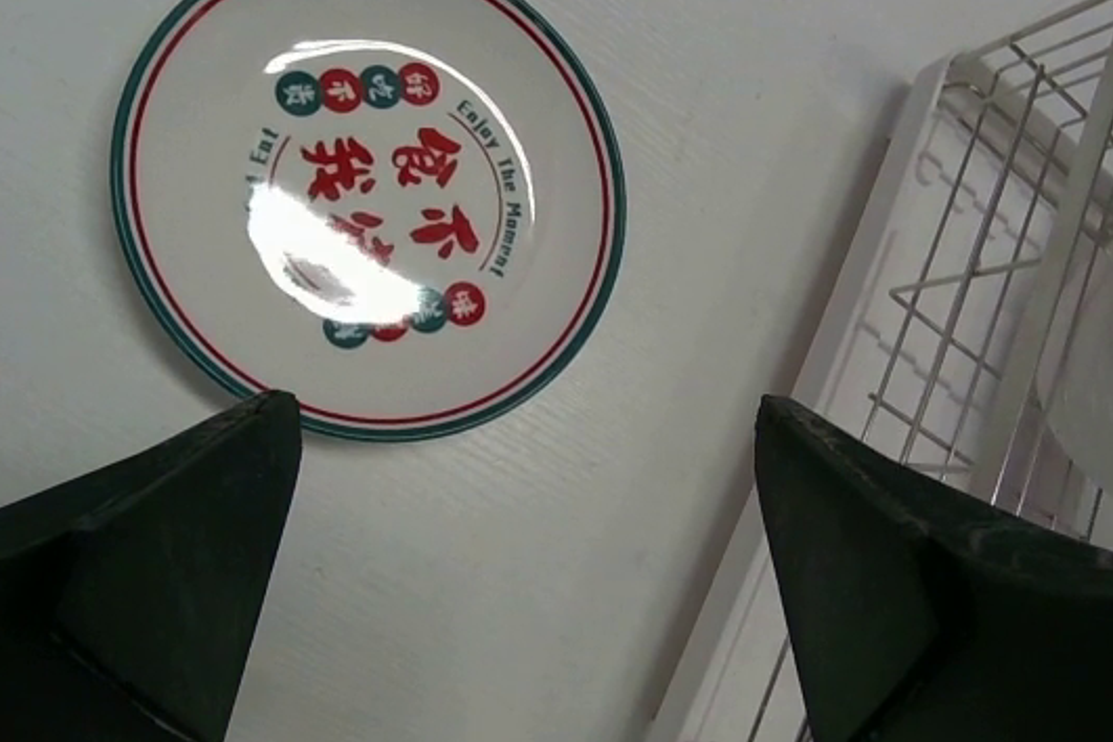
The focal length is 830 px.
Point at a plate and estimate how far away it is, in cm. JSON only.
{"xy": [369, 175], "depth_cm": 33.5}
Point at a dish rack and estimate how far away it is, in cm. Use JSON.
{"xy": [1040, 139], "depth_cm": 46.4}
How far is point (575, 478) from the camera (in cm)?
36.7
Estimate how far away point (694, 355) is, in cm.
39.7
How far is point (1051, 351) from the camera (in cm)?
42.4
